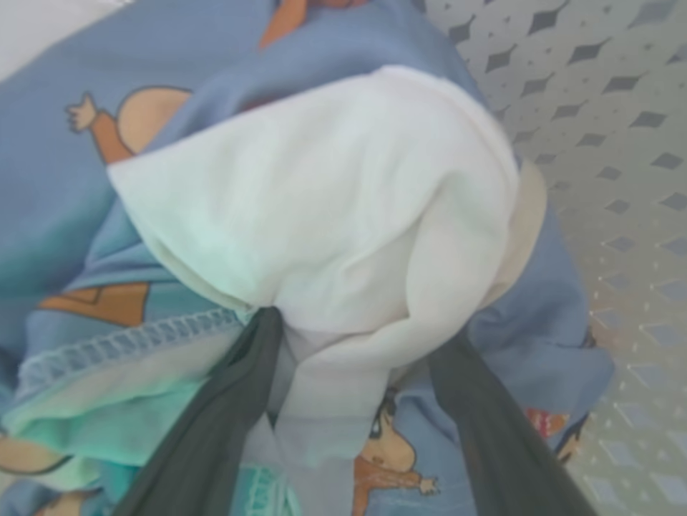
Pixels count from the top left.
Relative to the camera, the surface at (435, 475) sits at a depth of 10.5 cm.
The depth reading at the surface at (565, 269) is 9.6 cm.
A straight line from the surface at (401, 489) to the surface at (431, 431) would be 2.1 cm long.
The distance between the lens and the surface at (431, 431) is 10.2 cm.
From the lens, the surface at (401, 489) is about 10.5 cm away.
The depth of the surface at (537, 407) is 9.6 cm.
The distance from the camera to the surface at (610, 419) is 9.0 cm.
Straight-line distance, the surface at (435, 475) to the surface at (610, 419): 5.2 cm.
